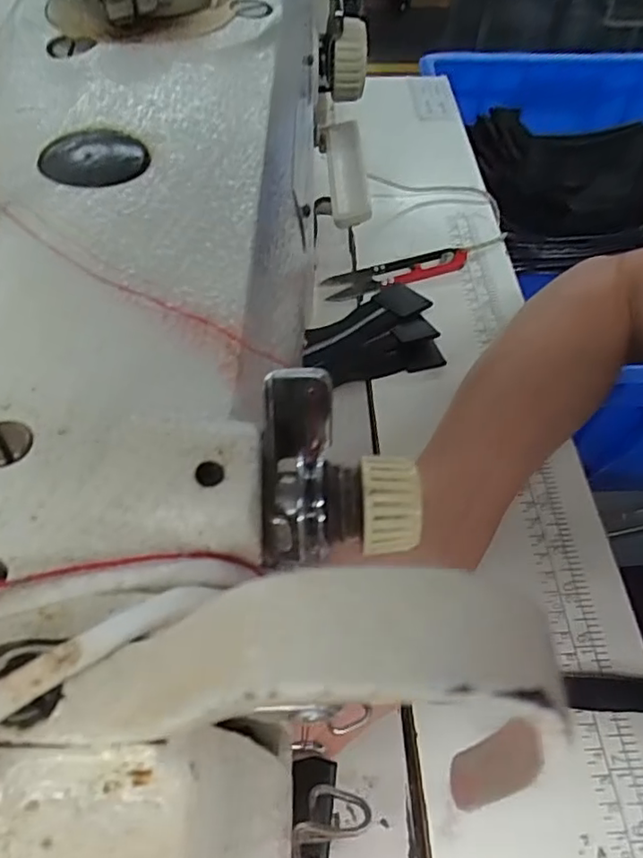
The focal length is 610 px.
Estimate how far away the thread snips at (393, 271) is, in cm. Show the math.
Edge pixels: (319, 286), (468, 249)
Real size ≈ 10.6 cm
Apparent size = √((468 − 319)² + (286 − 249)²) = 154 px
Distance = focal length × real size ÷ apparent size = 610 × 10.6 ÷ 154 = 42.0 cm
